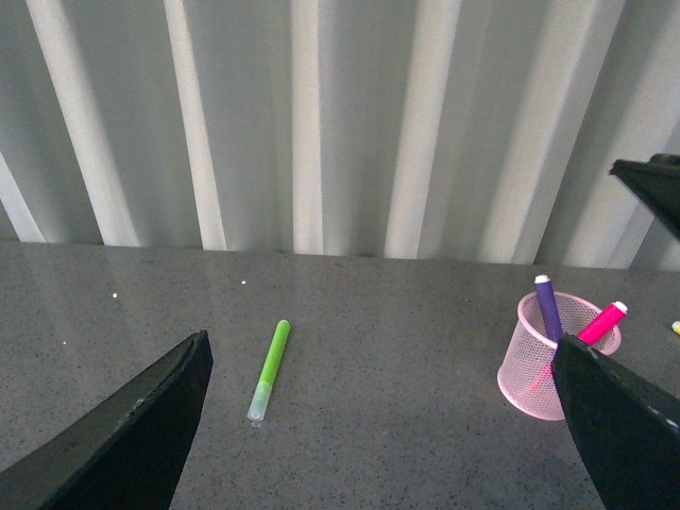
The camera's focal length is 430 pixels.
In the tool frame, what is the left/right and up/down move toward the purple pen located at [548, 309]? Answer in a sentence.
It's 17.5 cm right and 15.3 cm down in the gripper's frame.
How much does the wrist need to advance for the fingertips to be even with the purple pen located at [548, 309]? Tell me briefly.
Still 22.2 cm.
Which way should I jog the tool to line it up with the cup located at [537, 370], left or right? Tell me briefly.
Hmm, right.
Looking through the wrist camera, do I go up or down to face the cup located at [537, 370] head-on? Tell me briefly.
Needs to go down.
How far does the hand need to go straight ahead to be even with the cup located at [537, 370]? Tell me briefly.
Approx. 21.2 cm.
